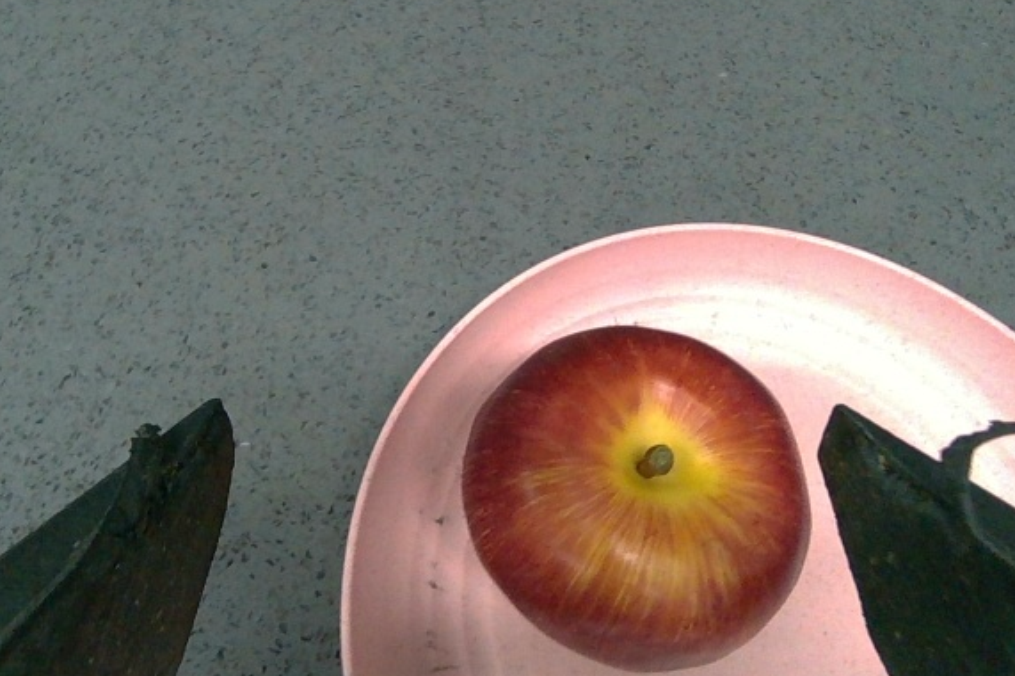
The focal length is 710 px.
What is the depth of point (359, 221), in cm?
27.3
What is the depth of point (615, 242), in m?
0.227
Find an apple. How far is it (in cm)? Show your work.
Pixel: (637, 498)
Edge pixels: (514, 371), (765, 622)
Span in pixels = √((765 − 514)² + (622 − 371)²) = 355 px
Physical span ≈ 7.1 cm
Distance from the camera = focal length × physical span ÷ span in pixels = 710 × 7.1 ÷ 355 = 14.2 cm
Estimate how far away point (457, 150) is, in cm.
29.2
